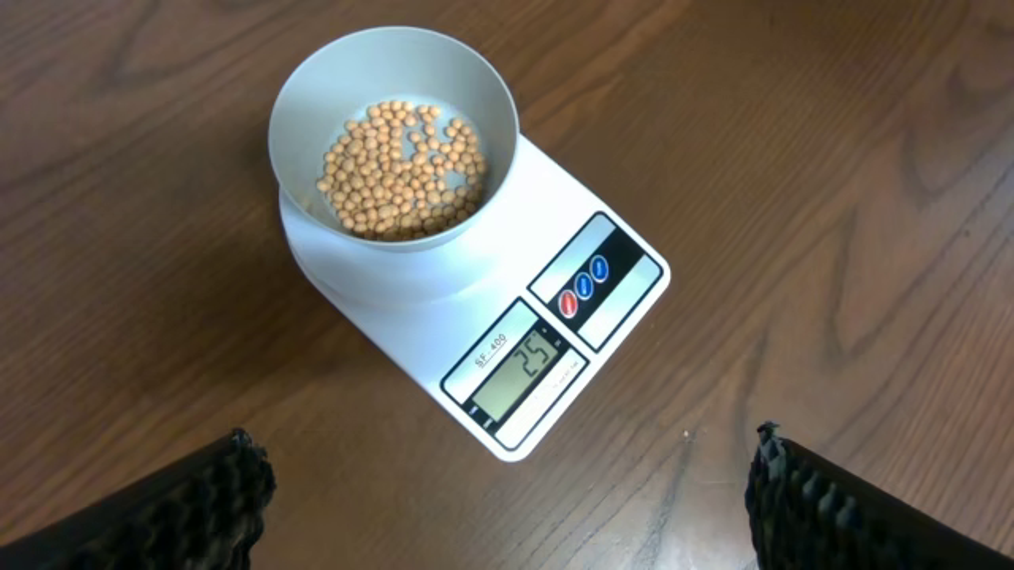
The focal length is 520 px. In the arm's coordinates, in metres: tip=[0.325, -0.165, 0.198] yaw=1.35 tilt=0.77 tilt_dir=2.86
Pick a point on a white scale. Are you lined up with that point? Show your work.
White scale: at (509, 307)
Spot straight below the gripper: (483, 454)
Error right in the image ≈ 0.012 m
Error up in the image ≈ 0.080 m
Image right, in the arm's axes = (cos(yaw), sin(yaw)) = (cos(1.35), sin(1.35)) = (0.219, 0.976)
Image up, in the arm's axes = (-sin(yaw), cos(yaw)) = (-0.976, 0.219)
Move = error right * image right + error up * image up = 0.012 * (0.219, 0.976) + 0.080 * (-0.976, 0.219) = (-0.075, 0.029) m
New position = tip + move = (0.325, -0.165) + (-0.075, 0.029) = (0.250, -0.136) m
Distance to move = sqrt((-0.075)^2 + 0.029^2) = 0.080 m
Lined up (within 0.02 m)? 0.080 >= 0.02, so no
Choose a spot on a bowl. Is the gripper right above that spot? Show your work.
Bowl: at (385, 64)
Spot straight below the gripper: (483, 454)
Error right in the image ≈ -0.060 m
Error up in the image ≈ 0.200 m
Image right, in the arm's axes = (cos(yaw), sin(yaw)) = (cos(1.35), sin(1.35)) = (0.219, 0.976)
Image up, in the arm's axes = (-sin(yaw), cos(yaw)) = (-0.976, 0.219)
Move = error right * image right + error up * image up = -0.060 * (0.219, 0.976) + 0.200 * (-0.976, 0.219) = (-0.208, -0.015) m
New position = tip + move = (0.325, -0.165) + (-0.208, -0.015) = (0.117, -0.180) m
Distance to move = sqrt((-0.208)^2 + (-0.015)^2) = 0.209 m
Lined up (within 0.02 m)? 0.209 >= 0.02, so no
